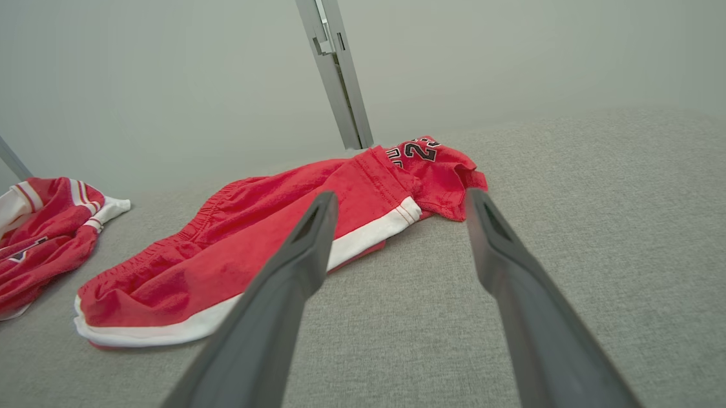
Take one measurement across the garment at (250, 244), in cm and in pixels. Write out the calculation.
Physical size ≈ 34.3 cm
Edge pixels: (75, 324), (458, 151)
Size in the image = √((458 - 75)² + (324 - 151)²) = 420 px
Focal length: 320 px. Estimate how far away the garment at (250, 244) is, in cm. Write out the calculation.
Depth = focal length · physical size / size in the image = 320 · 34.3 / 420 = 26.1 cm
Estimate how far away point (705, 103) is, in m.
0.688
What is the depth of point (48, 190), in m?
0.412
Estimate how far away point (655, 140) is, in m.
0.342
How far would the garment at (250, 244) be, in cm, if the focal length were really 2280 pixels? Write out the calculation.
Depth = focal length · physical size / size in the image = 2280 · 34.3 / 420 = 186.2 cm
